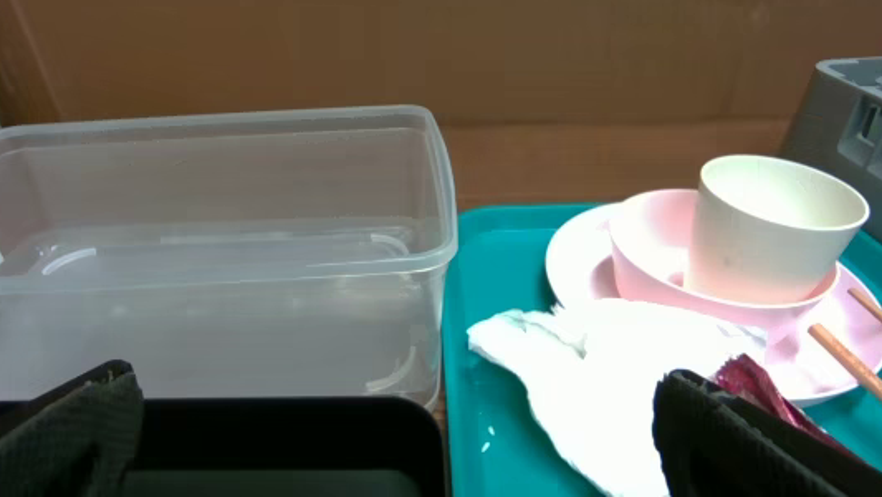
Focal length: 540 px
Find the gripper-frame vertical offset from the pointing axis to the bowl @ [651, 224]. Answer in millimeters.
101 mm down

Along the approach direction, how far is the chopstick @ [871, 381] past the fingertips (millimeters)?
119 mm

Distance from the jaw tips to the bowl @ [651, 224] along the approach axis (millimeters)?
247 mm

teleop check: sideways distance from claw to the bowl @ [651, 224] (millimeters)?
169 mm to the right

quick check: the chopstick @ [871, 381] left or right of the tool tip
Right

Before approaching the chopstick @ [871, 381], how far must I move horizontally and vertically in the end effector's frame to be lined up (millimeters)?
224 mm to the right and 116 mm down

